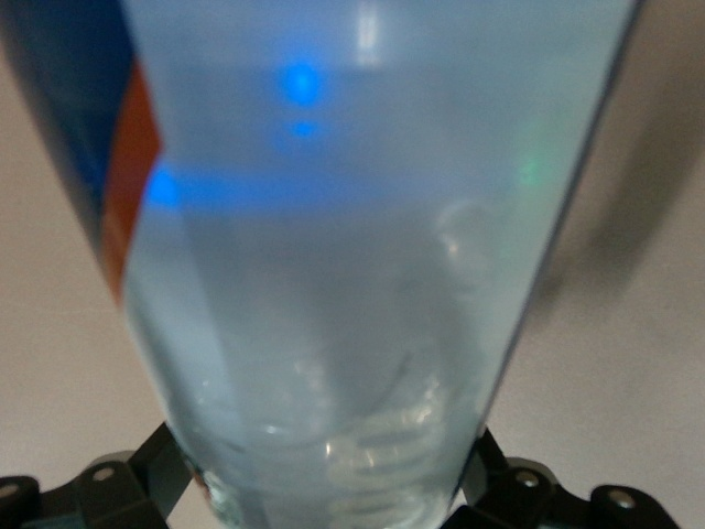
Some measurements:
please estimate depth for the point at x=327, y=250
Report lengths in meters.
Around 0.107 meters.
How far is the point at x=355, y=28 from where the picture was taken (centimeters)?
I'd estimate 8.6 centimeters.
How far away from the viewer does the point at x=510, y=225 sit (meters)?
It's about 0.116 meters away.
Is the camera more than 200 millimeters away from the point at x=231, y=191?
No.
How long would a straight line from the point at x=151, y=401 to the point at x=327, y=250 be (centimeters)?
They're about 13.8 centimeters apart.
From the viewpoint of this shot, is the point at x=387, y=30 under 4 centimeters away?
No.
